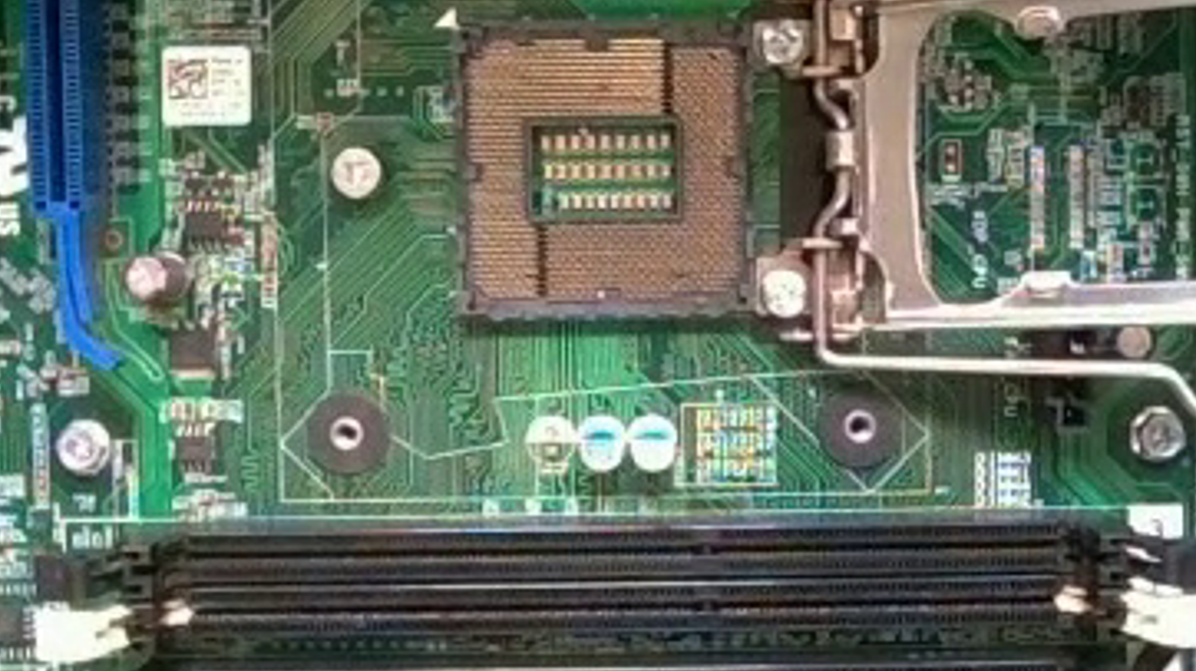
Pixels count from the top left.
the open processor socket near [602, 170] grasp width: 40 mm
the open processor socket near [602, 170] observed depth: 189 mm
